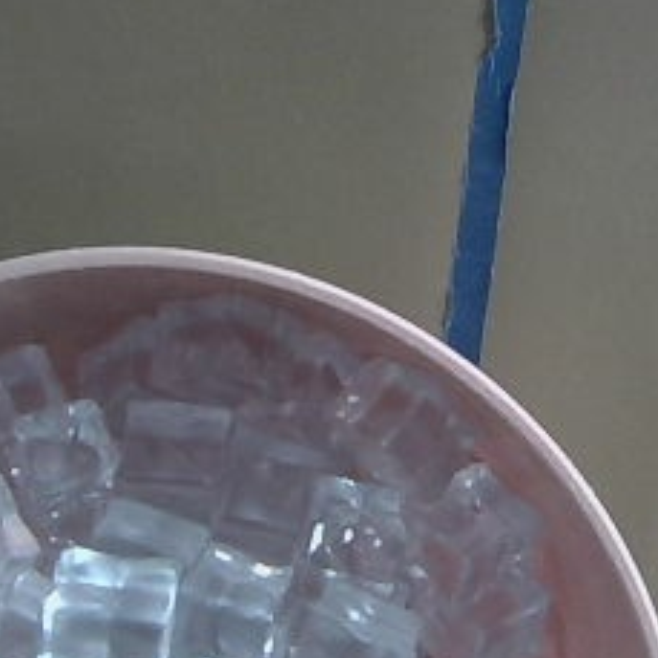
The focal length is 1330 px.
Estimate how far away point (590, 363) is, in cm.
33.6
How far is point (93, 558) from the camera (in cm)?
26.8
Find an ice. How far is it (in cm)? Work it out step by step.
Location: (113, 601)
Edges: (45, 618), (167, 634)
Apparent span = √((167 − 45)² + (634 − 618)²) = 123 px
True span ≈ 2.5 cm
Distance = focal length × true span ÷ apparent span = 1330 × 2.5 ÷ 123 = 27.0 cm
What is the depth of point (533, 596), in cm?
29.5
